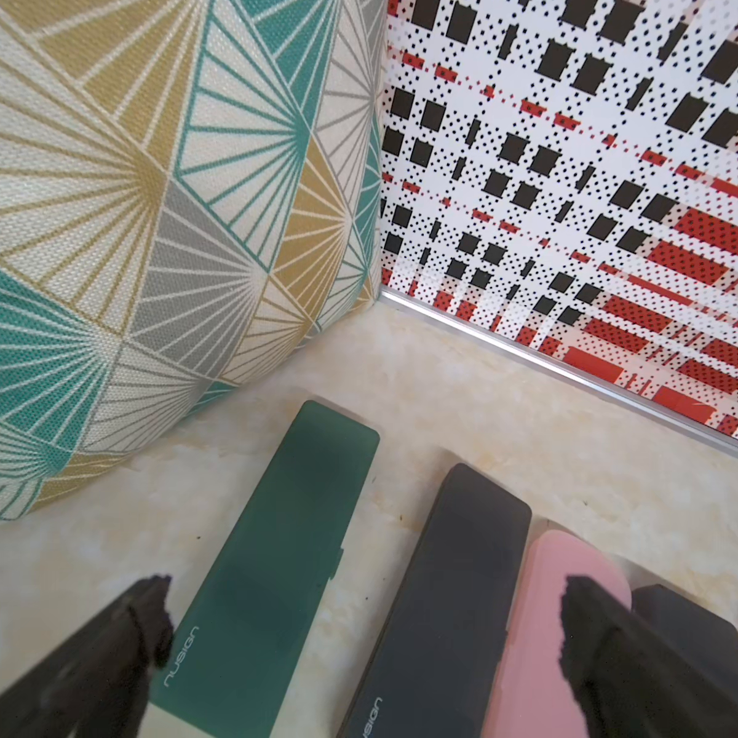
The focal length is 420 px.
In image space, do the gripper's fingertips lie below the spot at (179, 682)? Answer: no
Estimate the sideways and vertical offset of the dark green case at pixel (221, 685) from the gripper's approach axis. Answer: left by 7 cm, down by 15 cm
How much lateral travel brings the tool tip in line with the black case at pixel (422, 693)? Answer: right by 4 cm
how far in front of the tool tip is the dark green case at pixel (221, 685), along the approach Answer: 6 cm
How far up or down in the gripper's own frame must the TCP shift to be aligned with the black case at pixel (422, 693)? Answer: down by 17 cm
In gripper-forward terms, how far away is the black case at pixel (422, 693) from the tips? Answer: 7 cm
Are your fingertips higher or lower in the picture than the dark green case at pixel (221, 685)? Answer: higher
